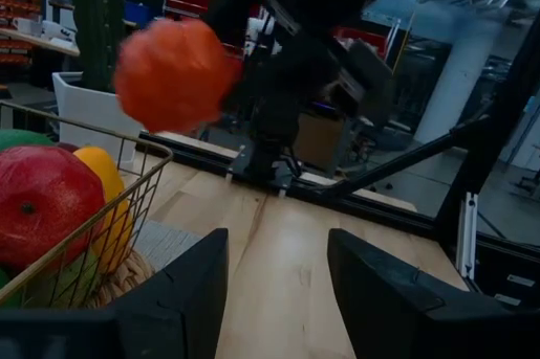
end effector to the produce at column 92, row 154 axial - 19.5 centimeters.
jaw tip to the green fruit at column 3, row 138 distance - 27.6 centimeters.
end effector lateral offset to the produce at column 92, row 154 - Left by 15.2 centimeters.
